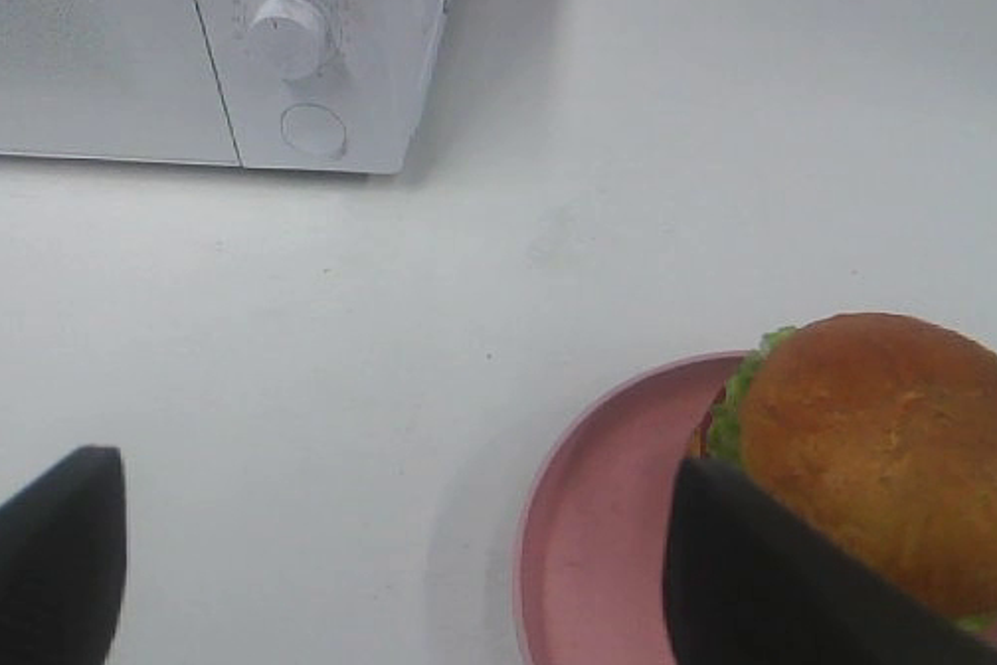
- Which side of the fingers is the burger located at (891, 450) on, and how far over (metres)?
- Right by 0.150 metres.
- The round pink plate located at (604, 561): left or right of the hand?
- Right.
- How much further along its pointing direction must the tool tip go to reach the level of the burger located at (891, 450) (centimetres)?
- Approx. 15.8 centimetres.
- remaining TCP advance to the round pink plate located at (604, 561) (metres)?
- Approx. 0.216 metres.
